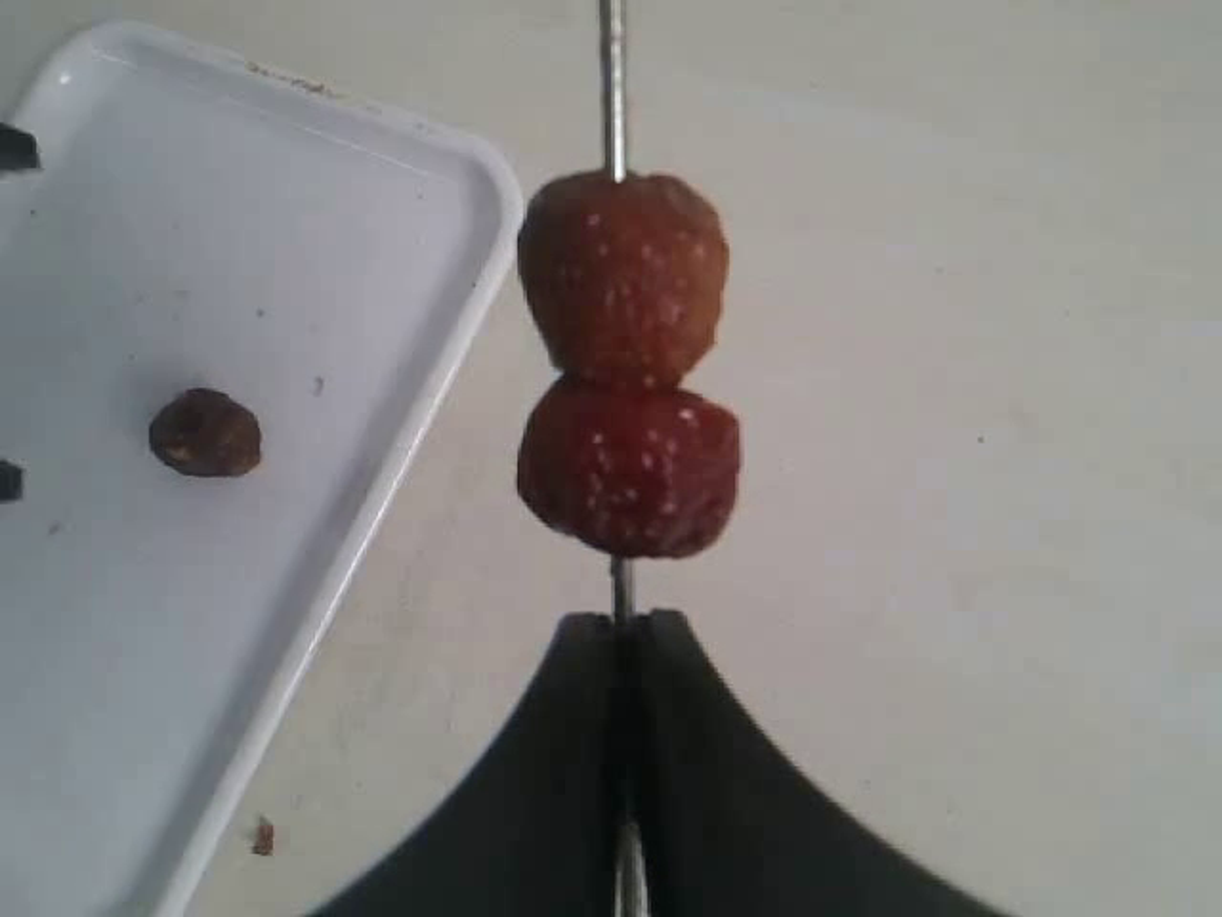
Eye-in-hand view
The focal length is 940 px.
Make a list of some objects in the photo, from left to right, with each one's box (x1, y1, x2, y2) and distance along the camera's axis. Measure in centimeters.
1. white plastic tray: [0, 23, 521, 917]; 29.3 cm
2. red strawberry: [517, 376, 741, 558]; 9.6 cm
3. red strawberry: [519, 172, 729, 390]; 9.7 cm

